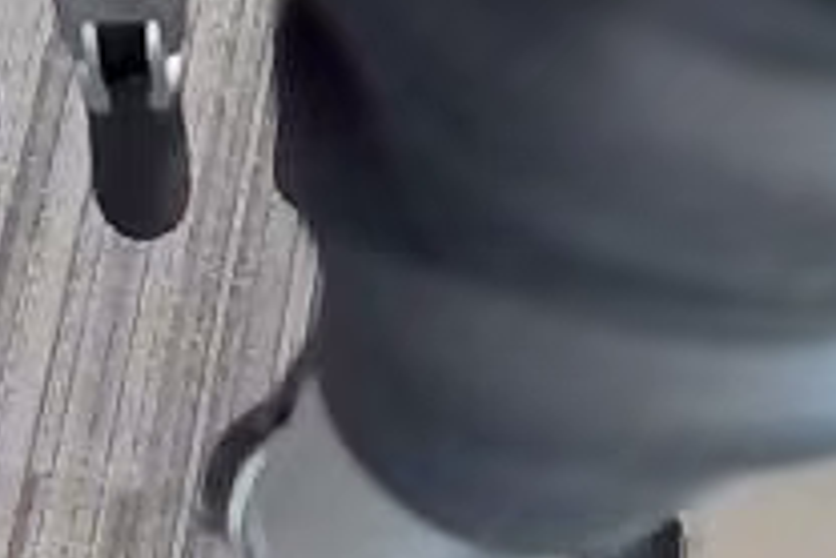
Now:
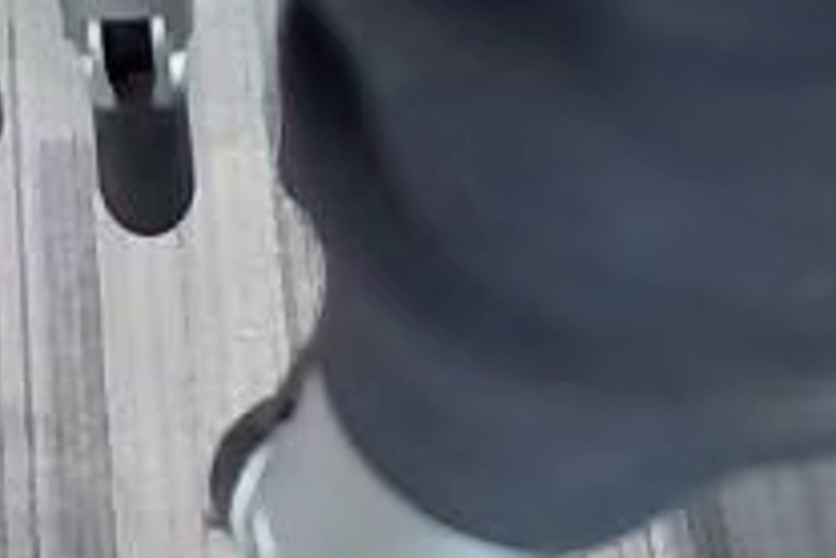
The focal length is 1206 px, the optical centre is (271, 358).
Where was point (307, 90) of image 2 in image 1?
on the gripper
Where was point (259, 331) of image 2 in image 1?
out of view
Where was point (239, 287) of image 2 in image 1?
out of view
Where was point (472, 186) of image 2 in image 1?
on the gripper
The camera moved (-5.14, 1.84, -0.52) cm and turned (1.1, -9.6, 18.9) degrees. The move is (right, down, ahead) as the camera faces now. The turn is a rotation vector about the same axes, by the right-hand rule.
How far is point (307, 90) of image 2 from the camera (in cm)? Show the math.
Match in image 1: it moves with the camera, so can't triangulate
Depth: about 6.9 cm
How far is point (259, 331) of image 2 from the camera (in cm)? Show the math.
Match in image 1: out of view, so can't triangulate
Depth: about 61.0 cm
